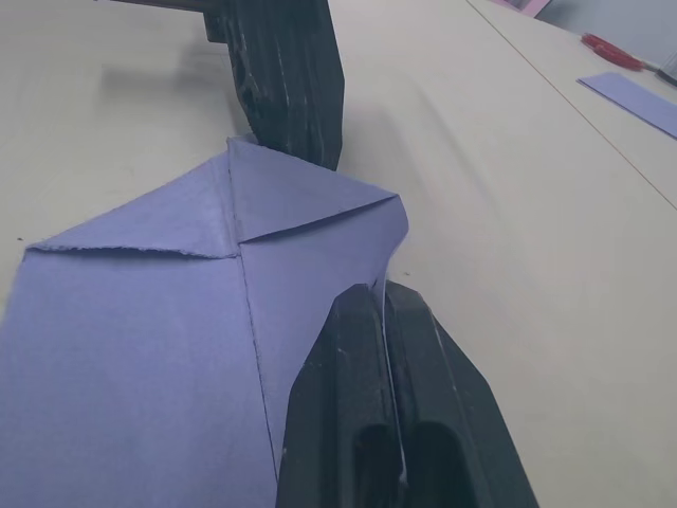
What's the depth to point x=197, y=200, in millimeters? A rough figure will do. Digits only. 122
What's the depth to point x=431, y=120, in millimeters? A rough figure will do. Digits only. 237
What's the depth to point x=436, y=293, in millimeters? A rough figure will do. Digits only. 138
